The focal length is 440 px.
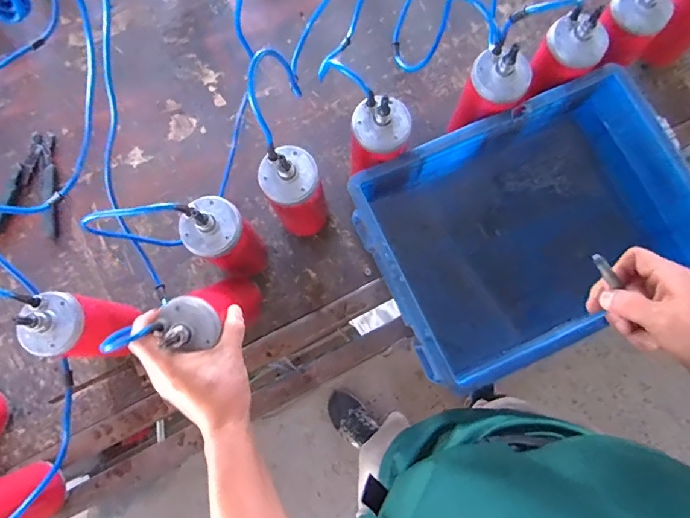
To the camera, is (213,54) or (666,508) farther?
(213,54)

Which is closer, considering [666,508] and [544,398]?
[666,508]

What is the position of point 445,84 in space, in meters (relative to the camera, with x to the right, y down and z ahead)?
(0.170, -0.296, 0.754)

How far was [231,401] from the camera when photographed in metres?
0.46

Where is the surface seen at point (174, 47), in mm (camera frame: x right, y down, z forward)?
(-297, -368, 768)

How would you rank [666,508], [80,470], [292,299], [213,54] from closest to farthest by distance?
1. [666,508]
2. [292,299]
3. [213,54]
4. [80,470]

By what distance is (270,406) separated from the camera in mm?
643

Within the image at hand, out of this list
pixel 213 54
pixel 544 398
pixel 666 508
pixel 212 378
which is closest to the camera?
pixel 666 508

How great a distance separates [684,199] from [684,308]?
0.26 m

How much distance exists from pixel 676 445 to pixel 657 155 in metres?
1.16

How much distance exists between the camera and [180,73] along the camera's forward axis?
75.5 centimetres

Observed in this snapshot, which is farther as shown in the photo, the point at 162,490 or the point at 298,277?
the point at 162,490

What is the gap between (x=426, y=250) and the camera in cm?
65.9

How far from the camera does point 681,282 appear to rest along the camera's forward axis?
0.41 metres

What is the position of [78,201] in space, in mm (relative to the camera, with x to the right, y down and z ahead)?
(-431, -93, 710)

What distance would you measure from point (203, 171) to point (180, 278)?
0.606 ft

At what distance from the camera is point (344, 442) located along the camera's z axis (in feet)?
4.39

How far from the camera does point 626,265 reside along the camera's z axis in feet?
1.48

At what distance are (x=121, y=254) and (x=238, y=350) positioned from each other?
335mm

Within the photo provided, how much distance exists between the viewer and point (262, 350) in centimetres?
66.9

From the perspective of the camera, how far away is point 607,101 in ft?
2.04

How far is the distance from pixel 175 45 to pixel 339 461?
117.1 centimetres

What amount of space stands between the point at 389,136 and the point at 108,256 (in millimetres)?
476
